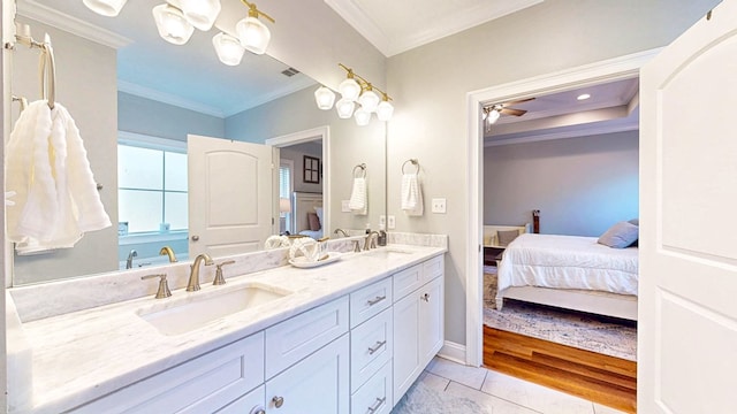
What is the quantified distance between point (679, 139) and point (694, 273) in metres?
0.53

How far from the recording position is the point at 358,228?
2.28 meters

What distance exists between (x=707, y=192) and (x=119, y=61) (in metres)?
2.22

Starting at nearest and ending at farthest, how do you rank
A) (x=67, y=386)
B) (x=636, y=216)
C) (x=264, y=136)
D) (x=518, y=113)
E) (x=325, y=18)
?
(x=67, y=386) < (x=264, y=136) < (x=325, y=18) < (x=518, y=113) < (x=636, y=216)

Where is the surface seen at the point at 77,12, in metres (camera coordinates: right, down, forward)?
(-1.01, -0.68, 0.96)

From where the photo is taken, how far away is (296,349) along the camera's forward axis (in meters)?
0.95

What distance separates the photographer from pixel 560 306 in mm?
2895

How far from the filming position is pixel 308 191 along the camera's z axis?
1.90 metres

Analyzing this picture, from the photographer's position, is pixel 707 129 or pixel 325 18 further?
pixel 325 18

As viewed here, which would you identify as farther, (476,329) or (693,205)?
(476,329)

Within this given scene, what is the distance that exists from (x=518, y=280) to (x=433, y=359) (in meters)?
1.52

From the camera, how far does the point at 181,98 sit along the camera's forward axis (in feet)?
4.04

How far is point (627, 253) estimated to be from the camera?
2.79m

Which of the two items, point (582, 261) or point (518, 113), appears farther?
point (518, 113)

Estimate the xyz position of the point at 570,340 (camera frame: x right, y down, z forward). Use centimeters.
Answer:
(178, 118, 245)

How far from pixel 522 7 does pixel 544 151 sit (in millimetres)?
4307

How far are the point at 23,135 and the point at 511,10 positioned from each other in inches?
98.3

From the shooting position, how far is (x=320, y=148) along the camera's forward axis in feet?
6.59

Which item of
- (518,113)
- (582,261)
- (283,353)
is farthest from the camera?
(518,113)

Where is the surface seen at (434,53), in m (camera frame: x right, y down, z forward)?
(0.53, -1.24, 2.24)

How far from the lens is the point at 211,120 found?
1.32 m

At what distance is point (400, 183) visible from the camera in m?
2.39

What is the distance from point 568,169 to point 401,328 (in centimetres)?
524
